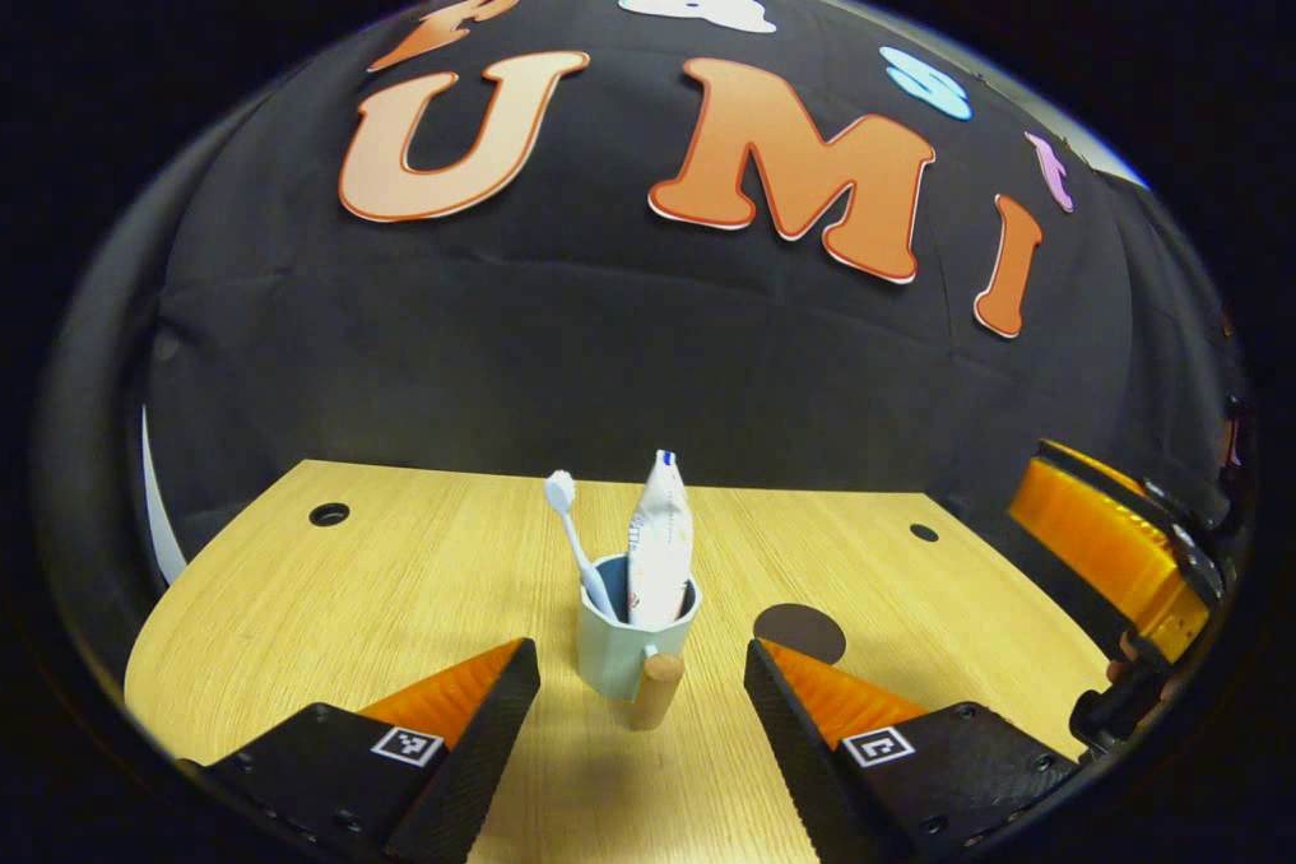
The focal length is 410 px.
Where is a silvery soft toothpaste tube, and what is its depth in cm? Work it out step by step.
Location: (663, 524)
Opposite edges: (628, 539), (692, 540)
Apparent size = √((692 - 628)² + (540 - 539)²) = 64 px
True size ≈ 3.9 cm
Distance = focal length · true size / apparent size = 410 · 3.9 / 64 = 25.0 cm
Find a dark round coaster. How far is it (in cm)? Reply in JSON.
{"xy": [793, 626], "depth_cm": 36.0}
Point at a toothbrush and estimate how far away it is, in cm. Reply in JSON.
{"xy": [561, 486], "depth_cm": 23.4}
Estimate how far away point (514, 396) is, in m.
0.502
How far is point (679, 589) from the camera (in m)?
0.242
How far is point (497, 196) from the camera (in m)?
0.351
